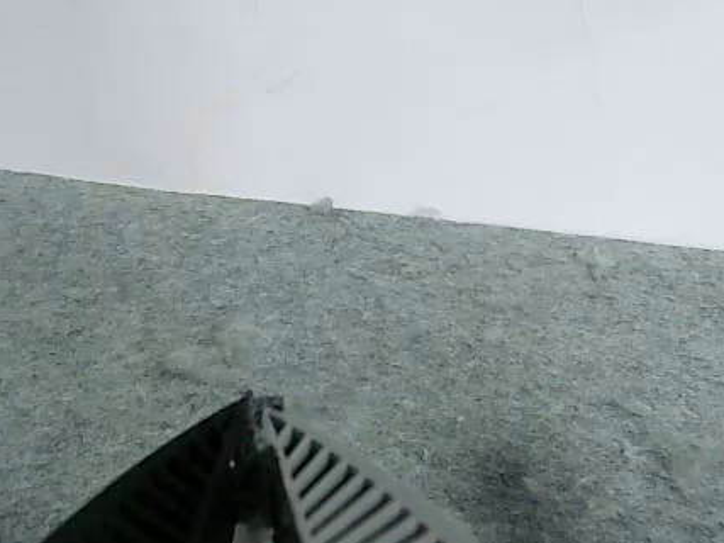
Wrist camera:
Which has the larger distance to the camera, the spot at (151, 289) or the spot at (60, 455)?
the spot at (151, 289)

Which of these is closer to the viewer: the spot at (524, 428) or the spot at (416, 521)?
the spot at (416, 521)

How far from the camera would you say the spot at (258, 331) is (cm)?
34.9 cm

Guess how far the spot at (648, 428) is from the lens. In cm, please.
32.8 cm

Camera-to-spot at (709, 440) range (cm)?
32.7 cm

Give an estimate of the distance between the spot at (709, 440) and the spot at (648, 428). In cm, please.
2.4 cm

